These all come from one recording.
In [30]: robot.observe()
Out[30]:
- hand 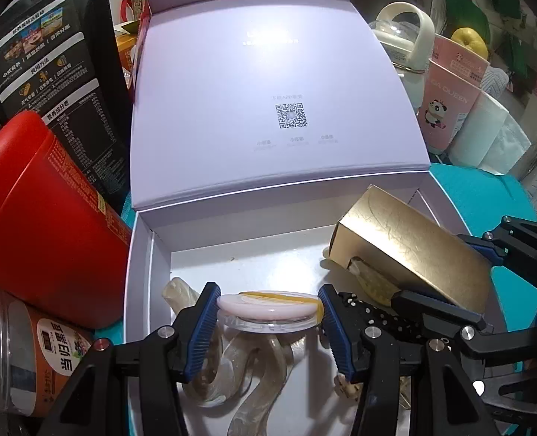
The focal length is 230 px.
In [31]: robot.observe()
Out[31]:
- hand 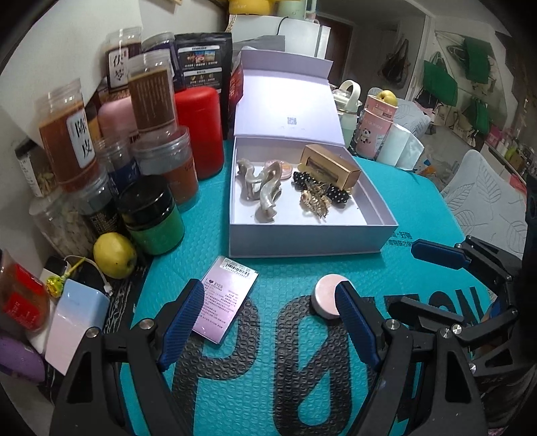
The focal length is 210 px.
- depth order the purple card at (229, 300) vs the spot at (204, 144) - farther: spot at (204, 144)
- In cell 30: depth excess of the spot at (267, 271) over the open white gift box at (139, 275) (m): 0.048
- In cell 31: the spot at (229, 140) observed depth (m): 0.442
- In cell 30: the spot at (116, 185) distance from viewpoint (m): 0.188
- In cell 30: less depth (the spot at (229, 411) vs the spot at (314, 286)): spot at (229, 411)
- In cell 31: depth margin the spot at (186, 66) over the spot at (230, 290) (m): 0.073
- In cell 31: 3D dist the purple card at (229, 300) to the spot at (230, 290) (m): 0.011
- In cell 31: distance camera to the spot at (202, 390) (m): 0.140
